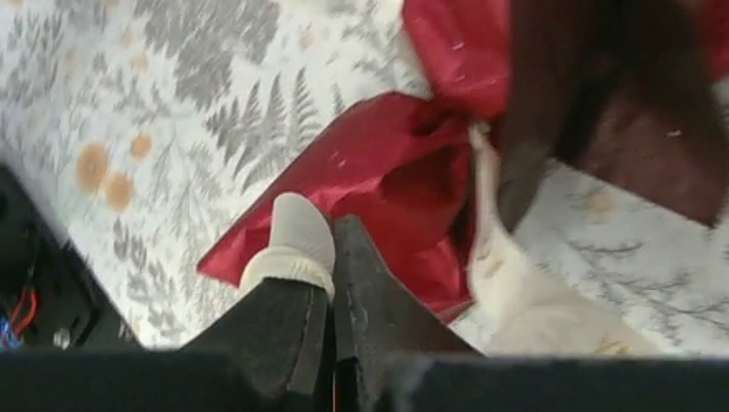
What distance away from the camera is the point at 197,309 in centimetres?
48.4

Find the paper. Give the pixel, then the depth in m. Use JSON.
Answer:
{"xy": [375, 180], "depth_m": 0.315}

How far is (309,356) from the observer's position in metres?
0.08

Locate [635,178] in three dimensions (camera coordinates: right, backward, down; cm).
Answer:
(12.1, -32.4, -1.3)

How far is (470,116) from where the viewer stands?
1.089 ft

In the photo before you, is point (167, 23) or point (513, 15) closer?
point (513, 15)

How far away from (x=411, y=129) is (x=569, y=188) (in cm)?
9.6

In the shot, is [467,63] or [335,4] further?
[335,4]

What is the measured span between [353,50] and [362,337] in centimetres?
37.6

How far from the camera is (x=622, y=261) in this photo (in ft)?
1.15

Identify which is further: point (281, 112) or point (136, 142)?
point (136, 142)

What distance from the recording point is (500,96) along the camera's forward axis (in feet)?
1.03

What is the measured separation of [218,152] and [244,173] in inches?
1.15

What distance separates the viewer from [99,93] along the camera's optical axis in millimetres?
561

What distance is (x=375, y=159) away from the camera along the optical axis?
12.51 inches

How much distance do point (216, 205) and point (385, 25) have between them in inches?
6.56

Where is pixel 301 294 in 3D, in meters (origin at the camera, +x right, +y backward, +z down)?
(-0.009, -0.097, 0.012)

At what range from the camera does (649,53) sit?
288 millimetres
